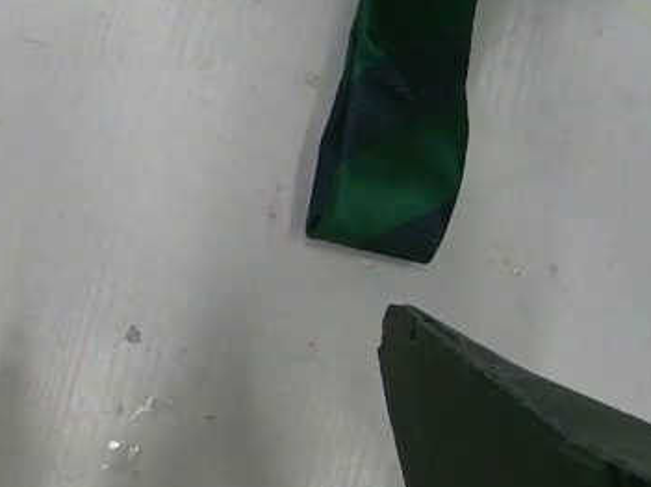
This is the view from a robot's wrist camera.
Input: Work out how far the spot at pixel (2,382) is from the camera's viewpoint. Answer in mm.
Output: 211 mm.
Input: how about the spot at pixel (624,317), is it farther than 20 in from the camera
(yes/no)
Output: No.
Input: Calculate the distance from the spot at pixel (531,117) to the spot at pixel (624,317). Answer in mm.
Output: 64 mm.
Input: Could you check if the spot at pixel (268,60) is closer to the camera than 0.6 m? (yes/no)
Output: Yes.
